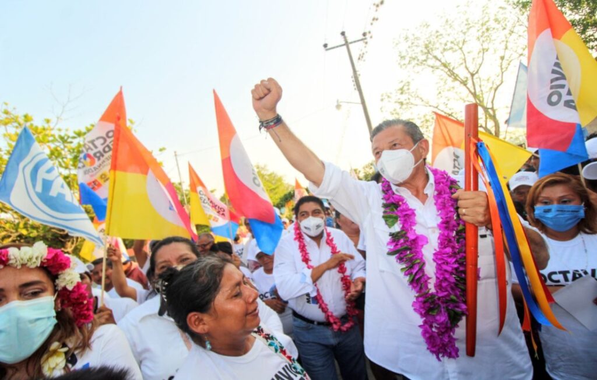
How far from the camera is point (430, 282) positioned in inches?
81.7

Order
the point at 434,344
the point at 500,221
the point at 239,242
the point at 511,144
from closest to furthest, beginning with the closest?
the point at 500,221 < the point at 434,344 < the point at 511,144 < the point at 239,242

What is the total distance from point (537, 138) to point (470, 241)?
1.78 m

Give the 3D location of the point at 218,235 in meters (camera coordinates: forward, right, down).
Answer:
(8.06, -1.90, 1.09)

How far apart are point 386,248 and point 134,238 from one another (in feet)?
8.61

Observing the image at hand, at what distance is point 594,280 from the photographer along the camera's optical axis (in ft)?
7.46

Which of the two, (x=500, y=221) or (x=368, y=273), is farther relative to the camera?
(x=368, y=273)

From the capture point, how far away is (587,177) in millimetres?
3195

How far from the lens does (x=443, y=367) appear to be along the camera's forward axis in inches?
78.8

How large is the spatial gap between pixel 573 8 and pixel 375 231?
42.7 ft

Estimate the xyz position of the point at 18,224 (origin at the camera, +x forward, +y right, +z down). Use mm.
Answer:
(8961, -7374, 915)

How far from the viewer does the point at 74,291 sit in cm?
209

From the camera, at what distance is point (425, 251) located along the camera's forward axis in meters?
2.11

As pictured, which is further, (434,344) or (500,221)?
(434,344)

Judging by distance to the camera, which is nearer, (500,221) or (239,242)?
(500,221)

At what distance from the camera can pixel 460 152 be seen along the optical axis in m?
5.20

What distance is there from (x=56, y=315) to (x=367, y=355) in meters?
1.95

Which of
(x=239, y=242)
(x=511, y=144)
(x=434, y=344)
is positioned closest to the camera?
(x=434, y=344)

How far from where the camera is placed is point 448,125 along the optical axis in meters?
5.29

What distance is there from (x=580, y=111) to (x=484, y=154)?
179cm

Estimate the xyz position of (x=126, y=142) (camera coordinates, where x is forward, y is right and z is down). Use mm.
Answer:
(3799, -1927, -531)

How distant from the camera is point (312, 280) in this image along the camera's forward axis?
3223 mm

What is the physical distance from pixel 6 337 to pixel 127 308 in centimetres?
153
